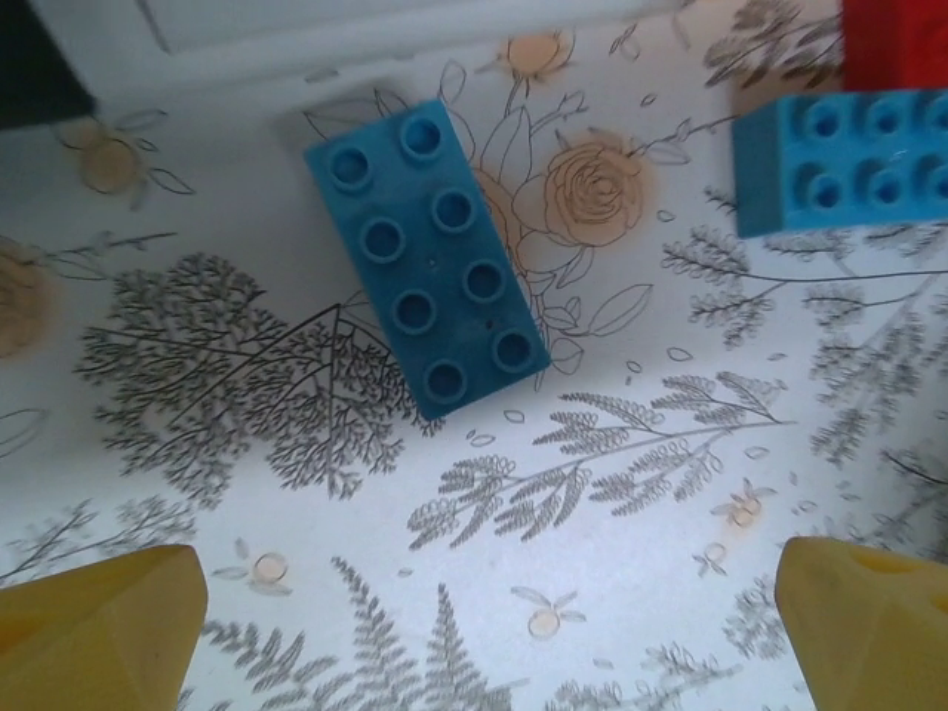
If I'm facing the camera, should I look to my left or right of the blue two-by-four lego seen at (427, 279) to find the red lego seen at (896, 43)?
1. left
2. right
1
Which of the red lego seen at (896, 43) or the blue two-by-four lego seen at (427, 279) would a right-to-left scan of the image pass over first?
1. the blue two-by-four lego
2. the red lego
2
